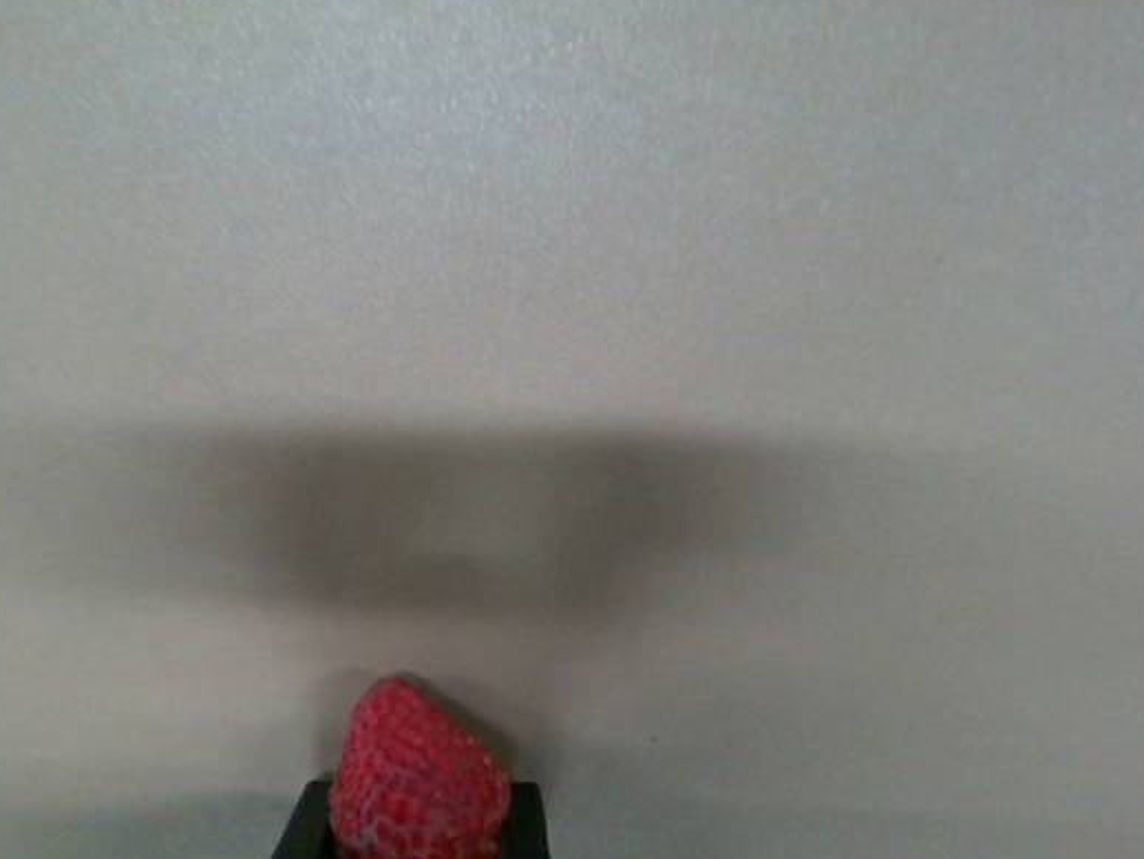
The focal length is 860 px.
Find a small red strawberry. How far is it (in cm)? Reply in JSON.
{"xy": [418, 798], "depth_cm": 13.3}
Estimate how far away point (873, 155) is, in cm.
12.7
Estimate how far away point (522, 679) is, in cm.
14.8
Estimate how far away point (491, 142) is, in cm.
12.7
